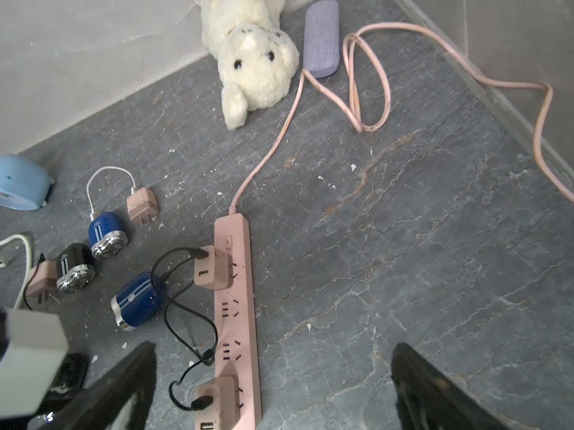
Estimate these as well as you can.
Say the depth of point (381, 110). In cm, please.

The depth is 37 centimetres.

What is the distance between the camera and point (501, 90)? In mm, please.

It's roughly 348 millimetres from the lens.

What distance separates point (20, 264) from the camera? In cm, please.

The camera is 43 centimetres from point (20, 264).

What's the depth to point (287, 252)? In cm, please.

The depth is 33 centimetres.

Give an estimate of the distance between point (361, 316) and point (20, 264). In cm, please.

Somewhere around 61 centimetres.

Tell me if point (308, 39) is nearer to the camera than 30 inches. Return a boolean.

true

